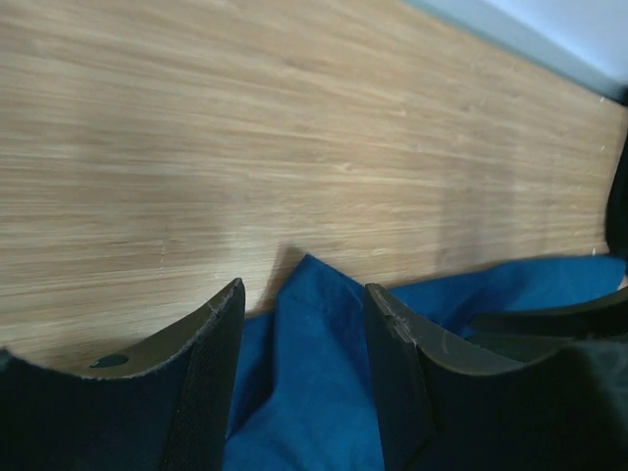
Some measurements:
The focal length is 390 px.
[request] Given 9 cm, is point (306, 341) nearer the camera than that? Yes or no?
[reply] No
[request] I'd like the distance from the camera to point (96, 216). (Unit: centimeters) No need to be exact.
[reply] It's 15 cm away.
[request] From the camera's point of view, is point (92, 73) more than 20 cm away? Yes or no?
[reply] No
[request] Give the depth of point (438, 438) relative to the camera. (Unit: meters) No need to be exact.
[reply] It's roughly 0.07 m from the lens.
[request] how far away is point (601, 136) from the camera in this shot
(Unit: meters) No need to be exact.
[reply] Its depth is about 0.44 m.
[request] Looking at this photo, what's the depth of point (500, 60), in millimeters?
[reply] Looks like 303 mm.
